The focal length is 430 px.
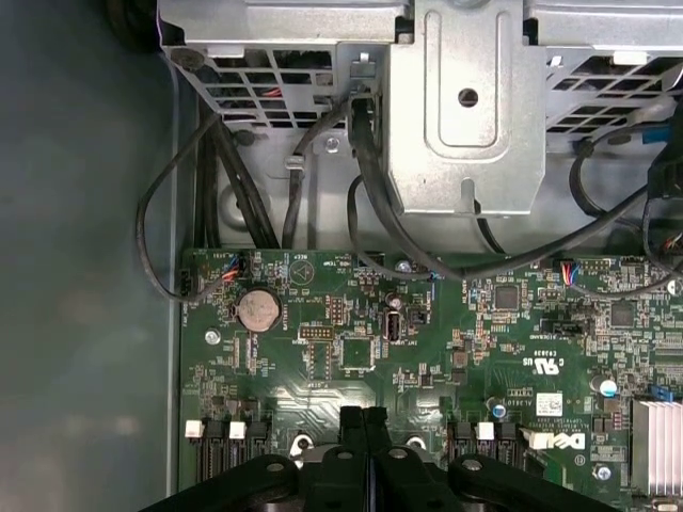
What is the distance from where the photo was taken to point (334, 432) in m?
0.210

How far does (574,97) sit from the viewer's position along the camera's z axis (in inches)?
6.75

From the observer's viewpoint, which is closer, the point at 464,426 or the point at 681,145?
the point at 681,145

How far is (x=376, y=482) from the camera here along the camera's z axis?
11.1 cm

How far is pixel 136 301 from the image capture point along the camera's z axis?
0.562ft

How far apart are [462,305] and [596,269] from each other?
69 millimetres

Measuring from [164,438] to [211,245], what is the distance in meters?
0.097

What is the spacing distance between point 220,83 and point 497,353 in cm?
17.6

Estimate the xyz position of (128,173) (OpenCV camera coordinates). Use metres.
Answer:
(-0.082, -0.034, 0.163)

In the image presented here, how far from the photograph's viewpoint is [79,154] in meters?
0.131

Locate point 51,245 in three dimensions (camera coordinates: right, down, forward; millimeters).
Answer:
(-81, -4, 119)

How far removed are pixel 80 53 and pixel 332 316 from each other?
5.70 inches

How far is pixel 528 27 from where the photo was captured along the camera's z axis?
0.135 meters

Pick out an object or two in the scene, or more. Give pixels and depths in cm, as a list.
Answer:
- metal drive cage [471, 106]: 13.0 cm

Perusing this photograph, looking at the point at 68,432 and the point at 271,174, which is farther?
the point at 271,174

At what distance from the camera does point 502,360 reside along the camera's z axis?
0.210 m

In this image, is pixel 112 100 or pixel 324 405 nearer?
pixel 112 100

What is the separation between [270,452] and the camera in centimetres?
20.8
